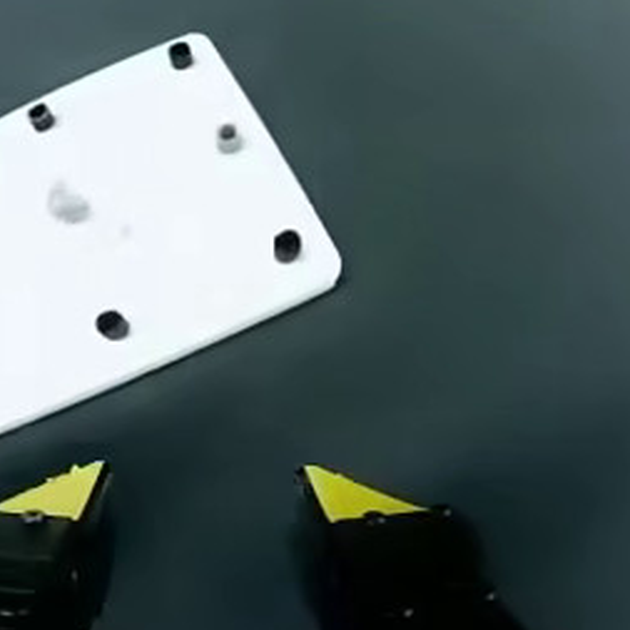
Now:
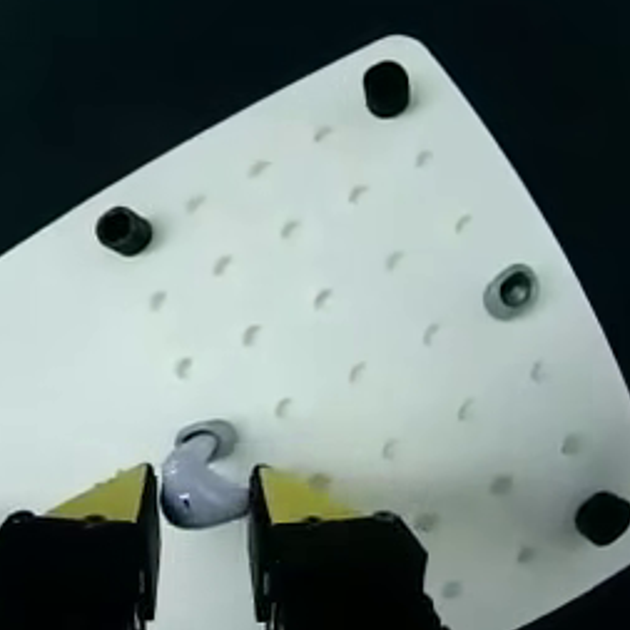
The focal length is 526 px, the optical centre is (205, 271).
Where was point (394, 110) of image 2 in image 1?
[183, 66]
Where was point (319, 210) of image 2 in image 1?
[138, 110]
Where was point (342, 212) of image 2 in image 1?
[149, 111]
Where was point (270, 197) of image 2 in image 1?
[115, 105]
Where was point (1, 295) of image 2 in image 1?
out of view
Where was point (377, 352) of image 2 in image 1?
[159, 169]
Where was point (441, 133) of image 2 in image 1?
[205, 77]
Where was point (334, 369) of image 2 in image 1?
[137, 177]
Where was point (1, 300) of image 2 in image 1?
out of view
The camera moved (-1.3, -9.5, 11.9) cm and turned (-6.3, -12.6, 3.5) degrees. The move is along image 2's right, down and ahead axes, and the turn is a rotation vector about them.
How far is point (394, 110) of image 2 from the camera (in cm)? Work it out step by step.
Match in image 1: (183, 66)
Lens distortion: too large to triangulate
Depth ≈ 12.8 cm
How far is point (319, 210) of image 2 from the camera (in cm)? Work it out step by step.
Match in image 1: (138, 110)
Lens distortion: too large to triangulate
Depth ≈ 13.2 cm
